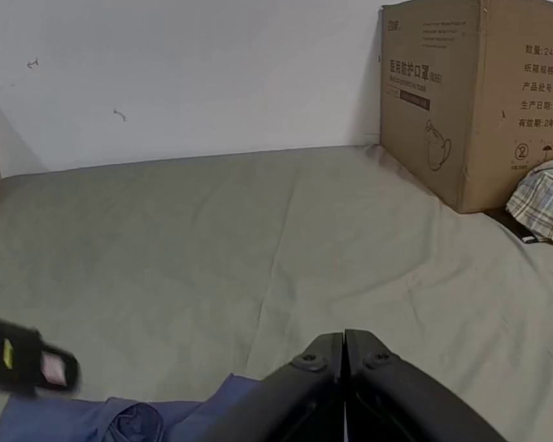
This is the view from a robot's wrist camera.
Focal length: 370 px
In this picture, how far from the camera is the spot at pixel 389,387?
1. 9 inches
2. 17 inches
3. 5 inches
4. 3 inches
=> 4. 3 inches
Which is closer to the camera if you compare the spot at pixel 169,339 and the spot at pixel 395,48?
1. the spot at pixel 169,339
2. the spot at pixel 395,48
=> 1. the spot at pixel 169,339
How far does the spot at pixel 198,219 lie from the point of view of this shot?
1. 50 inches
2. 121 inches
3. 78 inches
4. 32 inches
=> 4. 32 inches
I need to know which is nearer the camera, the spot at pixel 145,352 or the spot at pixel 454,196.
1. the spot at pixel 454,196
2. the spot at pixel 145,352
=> 2. the spot at pixel 145,352
